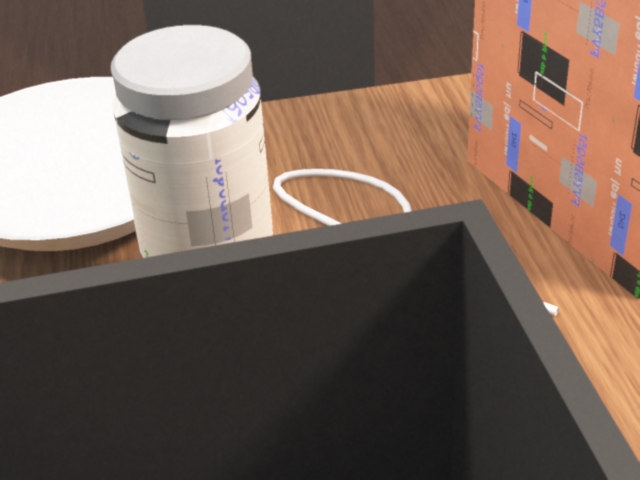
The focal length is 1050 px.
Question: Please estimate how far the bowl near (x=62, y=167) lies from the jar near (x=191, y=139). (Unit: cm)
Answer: Approx. 24.2 cm

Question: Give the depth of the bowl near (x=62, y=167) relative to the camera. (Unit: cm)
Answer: Approx. 65.2 cm

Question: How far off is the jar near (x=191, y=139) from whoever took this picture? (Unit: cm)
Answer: Approx. 43.4 cm

